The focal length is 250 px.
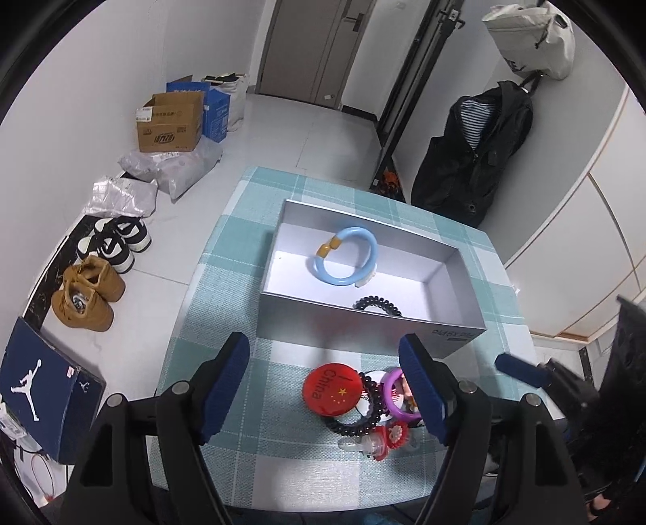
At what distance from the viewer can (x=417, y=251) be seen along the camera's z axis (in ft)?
0.786

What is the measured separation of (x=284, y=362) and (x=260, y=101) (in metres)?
2.336

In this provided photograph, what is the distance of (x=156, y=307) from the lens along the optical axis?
1.895 ft

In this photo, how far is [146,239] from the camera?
2.157 feet

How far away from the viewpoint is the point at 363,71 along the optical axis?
1.724m

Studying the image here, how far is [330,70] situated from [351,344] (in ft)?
8.252

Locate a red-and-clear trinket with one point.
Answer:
(383, 440)

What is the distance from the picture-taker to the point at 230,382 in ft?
0.276

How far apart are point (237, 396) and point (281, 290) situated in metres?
0.101

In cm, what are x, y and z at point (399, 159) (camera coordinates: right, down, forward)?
(44.6, -67.8, 129.1)

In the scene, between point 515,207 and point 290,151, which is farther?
point 290,151

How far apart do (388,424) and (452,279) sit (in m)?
0.155

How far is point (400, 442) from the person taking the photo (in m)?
0.144

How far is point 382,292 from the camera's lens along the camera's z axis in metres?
0.250

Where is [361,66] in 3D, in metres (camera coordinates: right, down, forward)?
(0.358, -1.943, 1.680)

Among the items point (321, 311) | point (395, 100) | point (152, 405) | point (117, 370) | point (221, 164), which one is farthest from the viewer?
point (395, 100)

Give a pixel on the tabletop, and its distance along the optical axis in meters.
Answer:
(250, 322), 0.194 meters

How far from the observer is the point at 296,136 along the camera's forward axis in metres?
1.426

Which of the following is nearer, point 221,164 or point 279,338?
point 279,338
